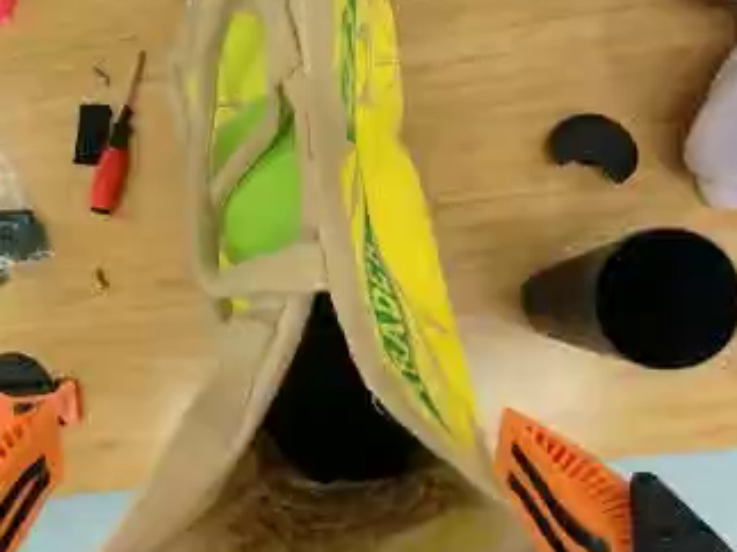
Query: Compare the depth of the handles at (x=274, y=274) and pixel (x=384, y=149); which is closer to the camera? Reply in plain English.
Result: The handles at (x=274, y=274), it seems.
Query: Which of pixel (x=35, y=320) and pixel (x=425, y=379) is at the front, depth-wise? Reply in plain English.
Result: It looks like pixel (x=425, y=379) is nearer.
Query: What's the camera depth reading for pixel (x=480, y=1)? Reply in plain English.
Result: Close to 54.7 centimetres.
